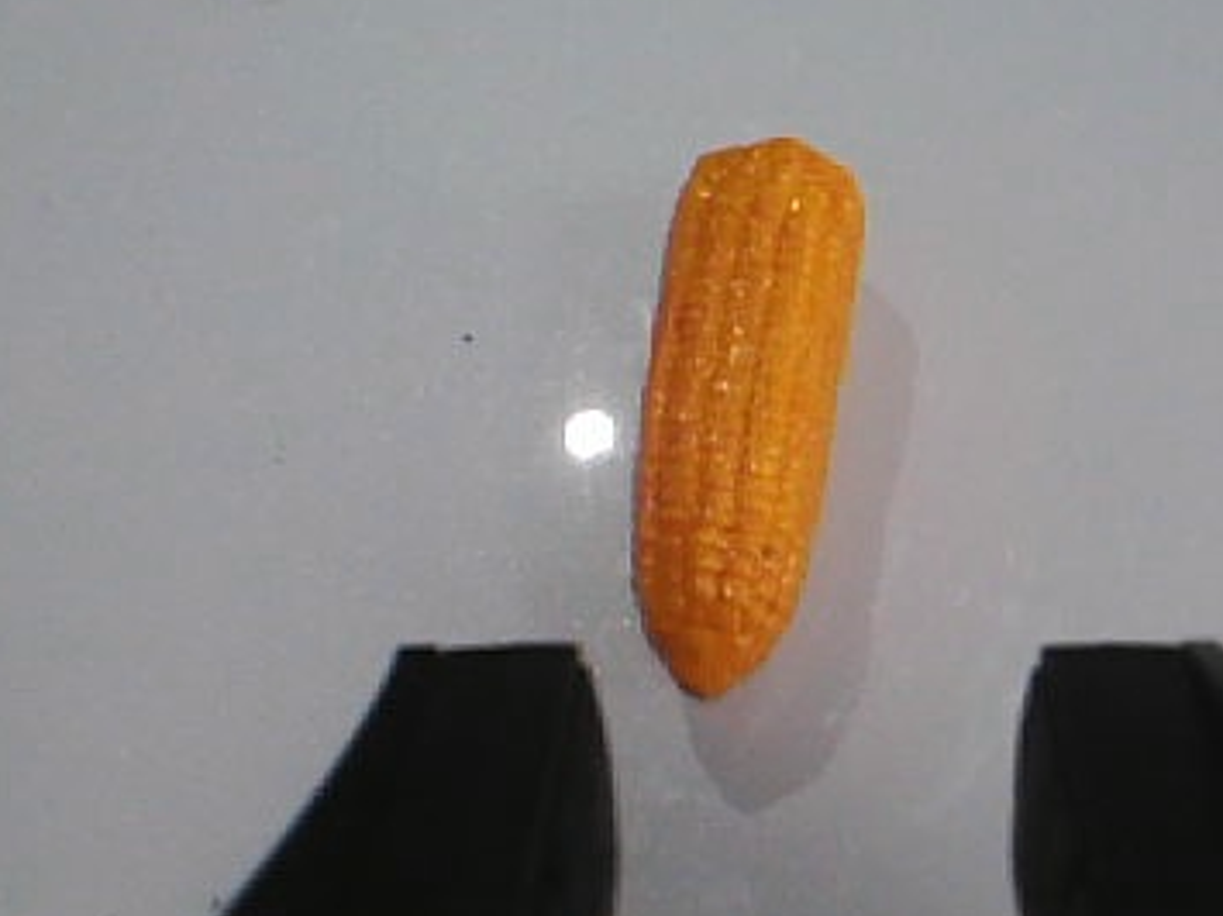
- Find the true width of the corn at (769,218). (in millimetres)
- about 42 mm
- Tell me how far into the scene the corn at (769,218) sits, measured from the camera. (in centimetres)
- about 39.1 cm
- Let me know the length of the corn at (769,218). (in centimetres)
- about 13.2 cm
